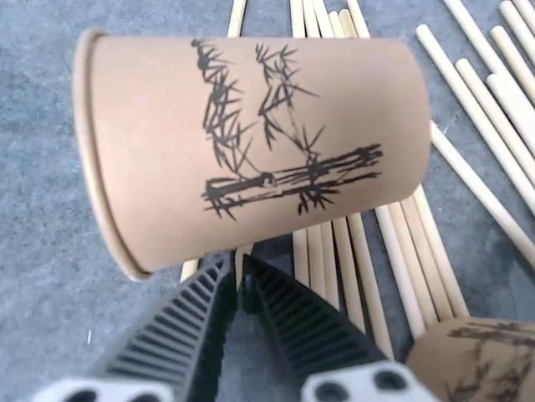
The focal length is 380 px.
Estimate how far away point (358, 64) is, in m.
0.087
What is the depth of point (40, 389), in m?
0.136
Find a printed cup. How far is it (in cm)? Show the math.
Pixel: (250, 141)
Edges: (80, 153), (426, 164)
Size in the image = sqrt((426 - 80)**2 + (164 - 153)**2) = 346 px
True size ~ 7.8 cm
Distance = focal length * true size / size in the image = 380 * 7.8 / 346 = 8.6 cm
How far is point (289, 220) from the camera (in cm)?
9.1
